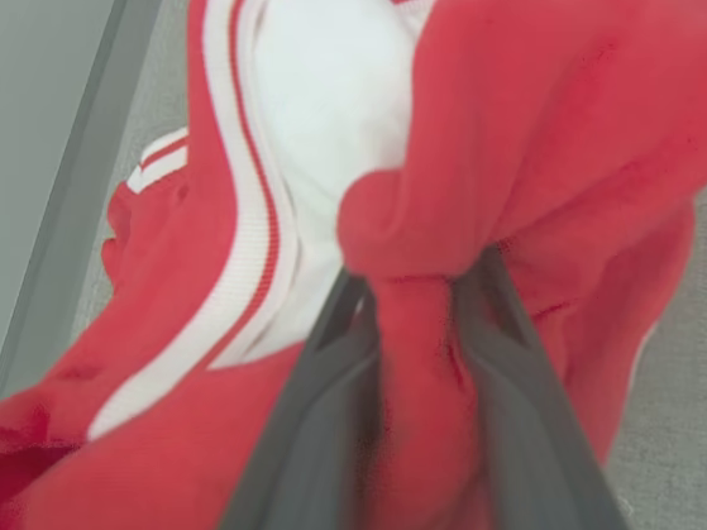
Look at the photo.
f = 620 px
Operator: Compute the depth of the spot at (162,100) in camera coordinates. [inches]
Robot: 11.2
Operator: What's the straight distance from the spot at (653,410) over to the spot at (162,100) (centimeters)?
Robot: 23.9
